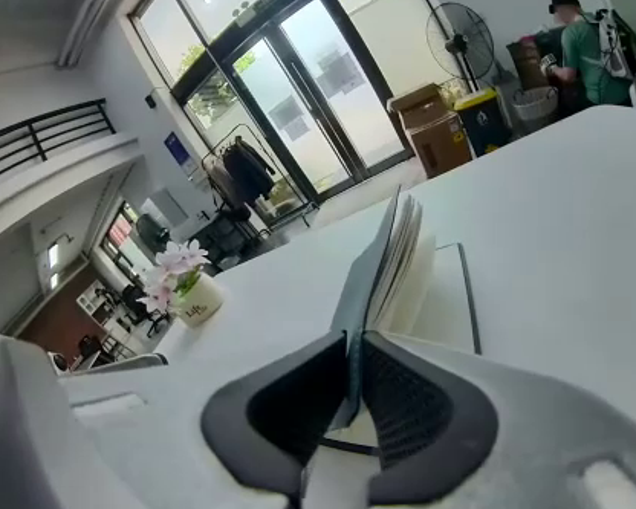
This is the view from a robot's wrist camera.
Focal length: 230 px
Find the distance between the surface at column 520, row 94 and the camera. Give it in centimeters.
120.3 centimeters
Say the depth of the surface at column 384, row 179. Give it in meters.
2.600 meters
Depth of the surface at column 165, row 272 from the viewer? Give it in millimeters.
437 millimeters
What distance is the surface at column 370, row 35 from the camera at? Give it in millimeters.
1838 millimeters
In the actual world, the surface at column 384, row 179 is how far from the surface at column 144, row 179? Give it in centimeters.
403.8 centimeters
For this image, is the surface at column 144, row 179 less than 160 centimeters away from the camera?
No
